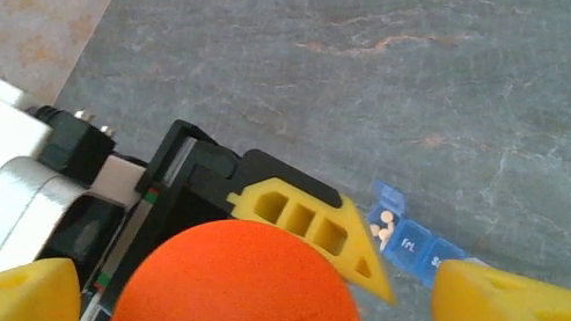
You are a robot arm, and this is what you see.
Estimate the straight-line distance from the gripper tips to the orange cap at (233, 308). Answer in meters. About 0.011 meters from the orange cap at (233, 308).
